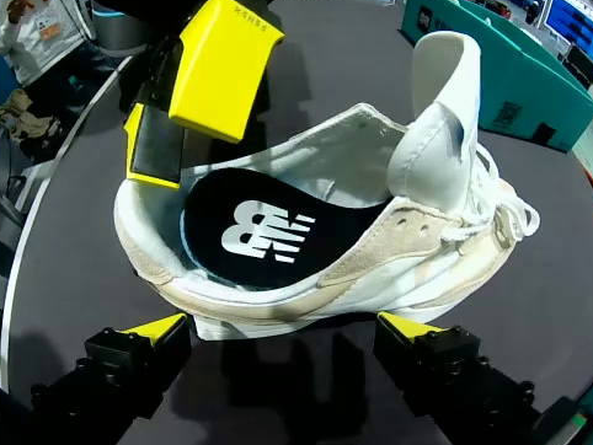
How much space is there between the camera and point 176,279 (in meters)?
0.097

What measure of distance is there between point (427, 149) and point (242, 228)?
0.302ft

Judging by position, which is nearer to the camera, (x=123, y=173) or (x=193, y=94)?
(x=193, y=94)

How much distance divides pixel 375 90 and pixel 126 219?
33.7 centimetres

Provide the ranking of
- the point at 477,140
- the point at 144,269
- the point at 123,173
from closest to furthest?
1. the point at 144,269
2. the point at 123,173
3. the point at 477,140

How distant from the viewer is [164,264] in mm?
93

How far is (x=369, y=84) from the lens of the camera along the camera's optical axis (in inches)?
12.55

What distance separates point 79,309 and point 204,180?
0.634 ft

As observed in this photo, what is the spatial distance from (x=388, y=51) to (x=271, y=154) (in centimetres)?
42.1

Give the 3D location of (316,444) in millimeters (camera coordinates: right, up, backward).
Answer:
(17, -153, -132)

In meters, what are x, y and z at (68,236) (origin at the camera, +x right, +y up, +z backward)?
(-0.251, -0.015, -0.207)

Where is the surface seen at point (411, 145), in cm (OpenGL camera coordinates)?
(3.3, 2.2, -6.7)

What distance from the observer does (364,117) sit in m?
0.110

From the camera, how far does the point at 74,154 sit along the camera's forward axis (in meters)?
0.270

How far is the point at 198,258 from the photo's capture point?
0.363 feet

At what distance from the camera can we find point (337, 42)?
39.2 centimetres

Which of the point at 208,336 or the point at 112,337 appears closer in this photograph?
the point at 112,337

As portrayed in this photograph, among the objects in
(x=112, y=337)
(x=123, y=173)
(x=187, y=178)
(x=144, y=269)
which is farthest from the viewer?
(x=123, y=173)

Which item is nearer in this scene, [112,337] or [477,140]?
[112,337]

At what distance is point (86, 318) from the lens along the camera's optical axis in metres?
0.167

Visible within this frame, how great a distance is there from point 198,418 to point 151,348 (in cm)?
12.2

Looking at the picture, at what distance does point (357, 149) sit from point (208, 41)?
0.088 m

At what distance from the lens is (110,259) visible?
0.196m
